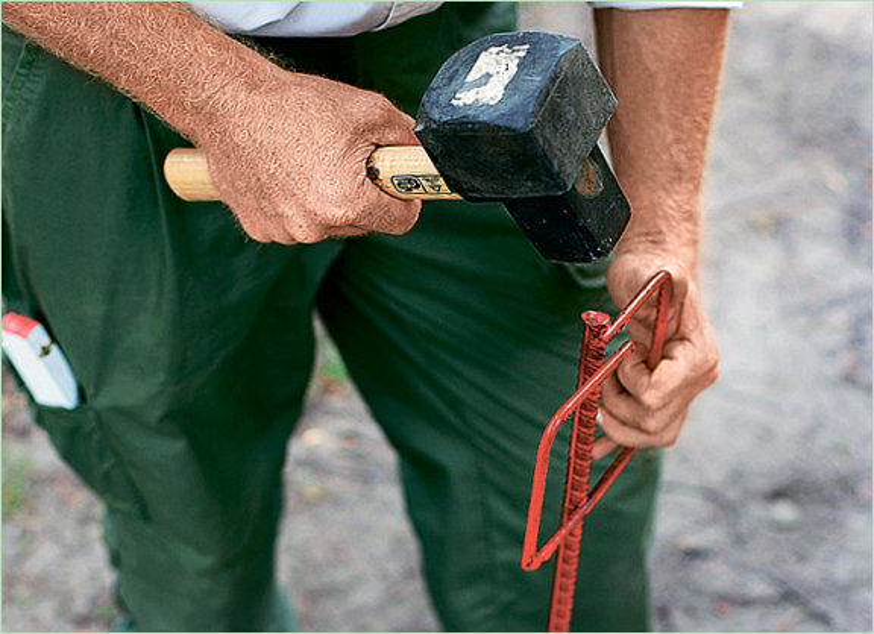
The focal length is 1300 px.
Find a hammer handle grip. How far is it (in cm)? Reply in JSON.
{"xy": [380, 170], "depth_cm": 76.3}
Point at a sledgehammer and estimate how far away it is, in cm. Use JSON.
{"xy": [501, 146], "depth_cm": 66.9}
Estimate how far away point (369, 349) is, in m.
0.993
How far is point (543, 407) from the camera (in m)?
0.930
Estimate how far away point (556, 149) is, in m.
0.676
